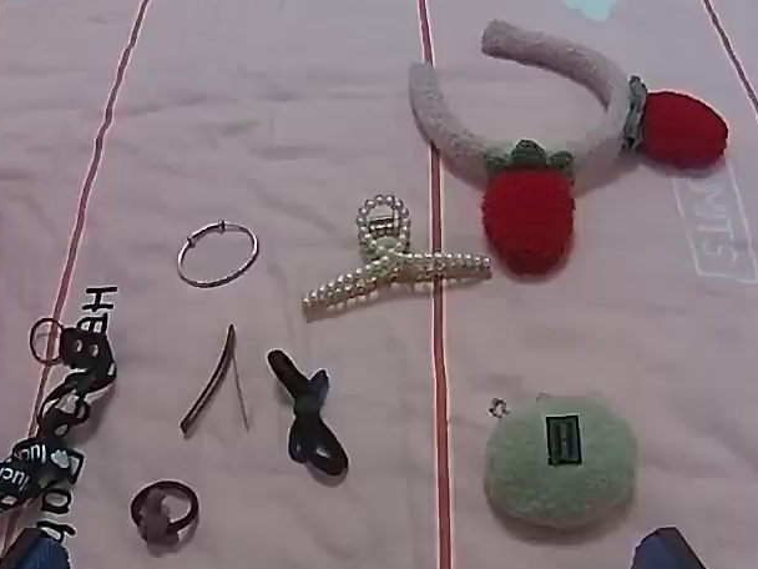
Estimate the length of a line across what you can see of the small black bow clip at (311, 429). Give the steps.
True size ≈ 6.3 cm
Edges: (296, 366), (323, 475)
Apparent size = √((323 - 296)² + (475 - 366)²) = 112 px
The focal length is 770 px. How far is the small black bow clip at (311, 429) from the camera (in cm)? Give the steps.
Distance from the camera = focal length × true size / apparent size = 770 × 6.3 / 112 = 43.3 cm
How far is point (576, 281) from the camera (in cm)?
44.4
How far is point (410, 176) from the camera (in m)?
0.499
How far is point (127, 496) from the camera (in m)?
0.410
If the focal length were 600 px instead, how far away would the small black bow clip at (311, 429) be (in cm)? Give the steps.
Distance from the camera = focal length × true size / apparent size = 600 × 6.3 / 112 = 33.8 cm
